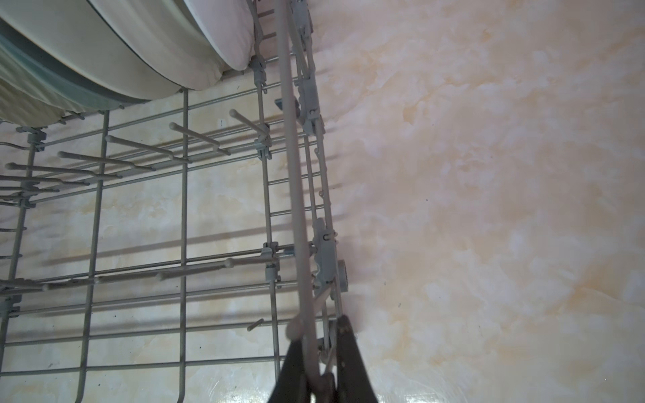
- whats closer to the camera the spot at (x=433, y=307) or the spot at (x=160, y=137)
A) the spot at (x=160, y=137)
B) the spot at (x=433, y=307)
- B) the spot at (x=433, y=307)
- Estimate depth: the spot at (x=511, y=320).
A) 0.092 metres
B) 0.188 metres
C) 0.386 metres
- B) 0.188 metres
- Which has more distance from the camera: the spot at (x=516, y=207) or the spot at (x=350, y=26)?
A) the spot at (x=516, y=207)
B) the spot at (x=350, y=26)
- B) the spot at (x=350, y=26)
- Can you tell me whether the spot at (x=542, y=254) or the spot at (x=506, y=89) is closer to the camera?
A) the spot at (x=542, y=254)
B) the spot at (x=506, y=89)
- A) the spot at (x=542, y=254)
- Taking depth into account, what's the distance between the spot at (x=506, y=89) and the spot at (x=516, y=207)?
A) 0.052 metres
B) 0.529 metres
C) 0.113 metres
D) 0.244 metres
- C) 0.113 metres
- Calculate the distance from the spot at (x=433, y=307) to the spot at (x=350, y=26).
A) 0.516 metres
B) 0.301 metres
- B) 0.301 metres
